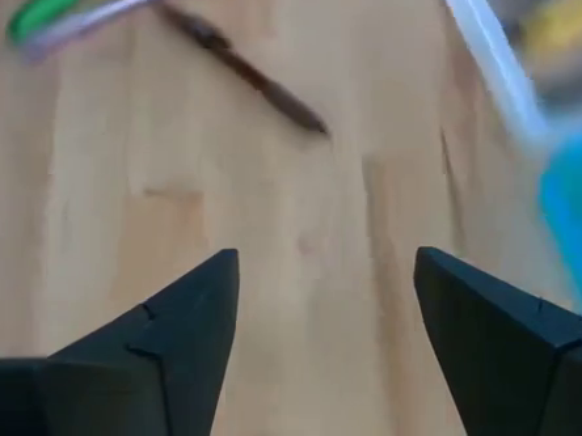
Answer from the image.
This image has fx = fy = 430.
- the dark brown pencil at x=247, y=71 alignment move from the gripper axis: 39 millimeters left, 40 millimeters up
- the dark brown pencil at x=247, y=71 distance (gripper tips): 163 millimeters
